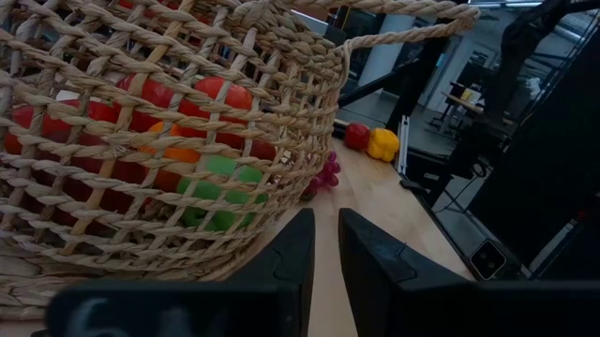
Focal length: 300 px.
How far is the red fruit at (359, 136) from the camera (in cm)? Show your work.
Physical span: about 5.5 cm
Opposite edges: (346, 134), (369, 139)
Span in the image = sqrt((369 - 346)^2 + (139 - 134)^2) = 24 px
Distance from the camera = focal length * physical span / span in the image = 300 * 5.5 / 24 = 68.8 cm
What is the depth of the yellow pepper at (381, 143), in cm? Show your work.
Physical span: about 7.0 cm
Opposite edges: (369, 140), (398, 149)
Span in the image = sqrt((398 - 369)^2 + (149 - 140)^2) = 30 px
Distance from the camera = focal length * physical span / span in the image = 300 * 7.0 / 30 = 70.0 cm
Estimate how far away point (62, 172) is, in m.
0.17
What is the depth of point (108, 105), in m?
0.18
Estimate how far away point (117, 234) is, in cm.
19.9
